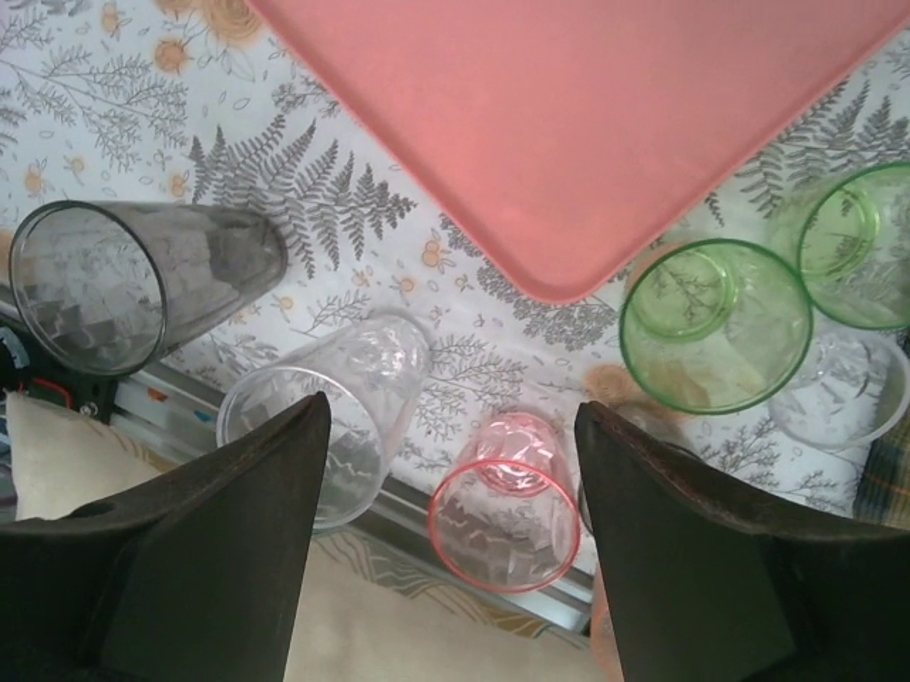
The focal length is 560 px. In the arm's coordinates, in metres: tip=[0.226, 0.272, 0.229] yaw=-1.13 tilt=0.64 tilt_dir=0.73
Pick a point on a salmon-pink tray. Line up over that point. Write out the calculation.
Salmon-pink tray: at (563, 127)
Where the gripper would land: (525, 285)
Offset right in the image ≈ 0.018 m
Offset up in the image ≈ 0.092 m
Image right, in the arm's axes = (cos(yaw), sin(yaw)) = (cos(-1.13), sin(-1.13)) = (0.427, -0.904)
Image up, in the arm's axes = (-sin(yaw), cos(yaw)) = (0.904, 0.427)
Move = offset right × image right + offset up × image up = 0.018 × (0.427, -0.904) + 0.092 × (0.904, 0.427) = (0.091, 0.023) m
New position = tip + move = (0.226, 0.272) + (0.091, 0.023) = (0.317, 0.295) m
Length of the move = √(0.091² + 0.023²) = 0.094 m
Lined up to begin with (within 0.02 m)? 0.094 ≥ 0.02, so no
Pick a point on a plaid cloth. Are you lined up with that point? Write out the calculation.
Plaid cloth: at (883, 496)
Where the gripper would land: (525, 285)
Offset right in the image ≈ 0.214 m
Offset up in the image ≈ -0.116 m
Image right, in the arm's axes = (cos(yaw), sin(yaw)) = (cos(-1.13), sin(-1.13)) = (0.427, -0.904)
Image up, in the arm's axes = (-sin(yaw), cos(yaw)) = (0.904, 0.427)
Move = offset right × image right + offset up × image up = 0.214 × (0.427, -0.904) + (-0.116) × (0.904, 0.427) = (-0.013, -0.243) m
New position = tip + move = (0.226, 0.272) + (-0.013, -0.243) = (0.213, 0.029) m
Length of the move = √((-0.013)² + (-0.243)²) = 0.243 m
Lined up (within 0.02 m)? 0.243 ≥ 0.02, so no
